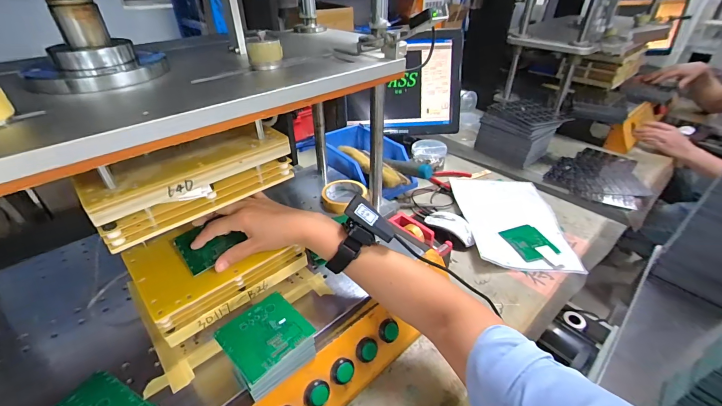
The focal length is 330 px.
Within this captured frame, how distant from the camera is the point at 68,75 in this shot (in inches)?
13.54

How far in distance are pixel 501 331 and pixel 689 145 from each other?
1.072 m

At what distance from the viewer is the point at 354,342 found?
1.477ft

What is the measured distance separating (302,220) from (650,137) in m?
1.102

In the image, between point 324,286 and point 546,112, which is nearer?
point 324,286

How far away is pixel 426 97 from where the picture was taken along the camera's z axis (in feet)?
3.069

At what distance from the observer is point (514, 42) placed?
102.1 centimetres

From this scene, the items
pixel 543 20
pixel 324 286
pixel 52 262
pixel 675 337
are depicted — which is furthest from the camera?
pixel 543 20

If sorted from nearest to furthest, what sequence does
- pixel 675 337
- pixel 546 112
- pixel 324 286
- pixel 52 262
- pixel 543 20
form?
pixel 324 286, pixel 52 262, pixel 675 337, pixel 546 112, pixel 543 20

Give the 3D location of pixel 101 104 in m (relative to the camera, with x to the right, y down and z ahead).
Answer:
(-0.275, -0.104, 0.354)

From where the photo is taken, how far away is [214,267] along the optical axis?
16.15 inches

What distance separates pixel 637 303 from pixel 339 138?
784mm

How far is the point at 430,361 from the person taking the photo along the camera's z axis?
49.6cm

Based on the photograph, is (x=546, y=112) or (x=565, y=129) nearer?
(x=546, y=112)

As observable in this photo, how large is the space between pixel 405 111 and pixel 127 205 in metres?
0.788

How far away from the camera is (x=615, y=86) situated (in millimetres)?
1119

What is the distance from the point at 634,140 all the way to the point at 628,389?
0.778 m

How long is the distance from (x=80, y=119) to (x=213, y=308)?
251 millimetres

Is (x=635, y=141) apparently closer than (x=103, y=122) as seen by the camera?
No

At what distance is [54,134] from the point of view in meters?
0.335

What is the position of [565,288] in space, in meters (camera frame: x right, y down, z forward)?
(0.389, 0.163, 0.636)

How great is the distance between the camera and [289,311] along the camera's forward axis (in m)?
0.399

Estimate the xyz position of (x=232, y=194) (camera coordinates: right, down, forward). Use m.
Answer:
(-0.142, -0.009, 0.369)
